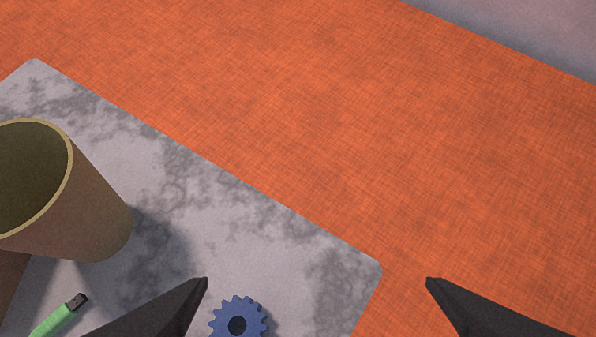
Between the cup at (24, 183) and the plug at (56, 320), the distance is 0.110 meters.
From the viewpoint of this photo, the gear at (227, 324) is 0.251 meters away.
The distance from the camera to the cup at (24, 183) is 0.263 meters.
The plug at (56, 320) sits 0.261 meters from the camera.
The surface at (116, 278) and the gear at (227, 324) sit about 0.112 meters from each other.
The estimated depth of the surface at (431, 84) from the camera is 0.373 meters.
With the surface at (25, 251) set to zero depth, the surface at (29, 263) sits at 0.075 meters.
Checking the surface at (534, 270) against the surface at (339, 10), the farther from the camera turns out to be the surface at (339, 10).
